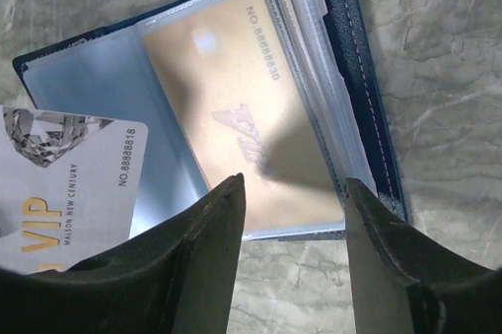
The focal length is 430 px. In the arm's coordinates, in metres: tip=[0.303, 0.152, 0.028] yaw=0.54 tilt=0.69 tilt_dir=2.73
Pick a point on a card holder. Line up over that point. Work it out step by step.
Card holder: at (100, 58)
Where the gripper would land: (301, 179)
Offset right in the picture ≈ -0.090 m
Offset up in the picture ≈ 0.039 m
Picture right, in the arm's axes = (cos(yaw), sin(yaw)) = (cos(0.54), sin(0.54)) = (0.858, 0.514)
Picture up, in the arm's axes = (-sin(yaw), cos(yaw)) = (-0.514, 0.858)
Move = offset right · picture right + offset up · picture up = -0.090 · (0.858, 0.514) + 0.039 · (-0.514, 0.858) = (-0.097, -0.013) m
Target = tip + move = (0.303, 0.152) + (-0.097, -0.013) = (0.206, 0.139) m
Distance to move = √((-0.097)² + (-0.013)²) = 0.098 m
Lined up before moving (within 0.02 m)? 0.098 ≥ 0.02, so no
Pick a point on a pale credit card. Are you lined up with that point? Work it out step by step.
Pale credit card: at (50, 164)
Where the gripper would land: (301, 179)
Offset right in the picture ≈ -0.074 m
Offset up in the picture ≈ 0.009 m
Picture right, in the arm's axes = (cos(yaw), sin(yaw)) = (cos(0.54), sin(0.54)) = (0.858, 0.514)
Picture up, in the arm's axes = (-sin(yaw), cos(yaw)) = (-0.514, 0.858)
Move = offset right · picture right + offset up · picture up = -0.074 · (0.858, 0.514) + 0.009 · (-0.514, 0.858) = (-0.068, -0.030) m
Target = tip + move = (0.303, 0.152) + (-0.068, -0.030) = (0.235, 0.122) m
Distance to move = √((-0.068)² + (-0.030)²) = 0.074 m
Lined up (within 0.02 m)? 0.074 ≥ 0.02, so no
